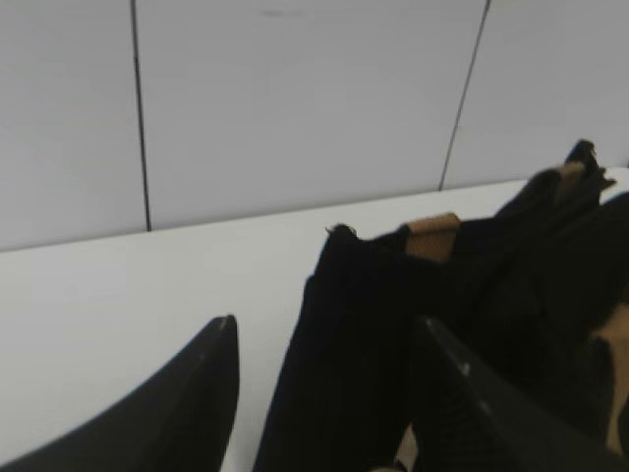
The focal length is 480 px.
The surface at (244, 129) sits 51 cm from the camera.
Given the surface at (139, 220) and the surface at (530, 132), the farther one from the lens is the surface at (530, 132).
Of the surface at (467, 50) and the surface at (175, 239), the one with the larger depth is the surface at (467, 50).
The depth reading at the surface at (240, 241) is 50 cm.
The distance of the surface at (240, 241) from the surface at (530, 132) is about 45 cm.
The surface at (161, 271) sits 44 cm from the camera.
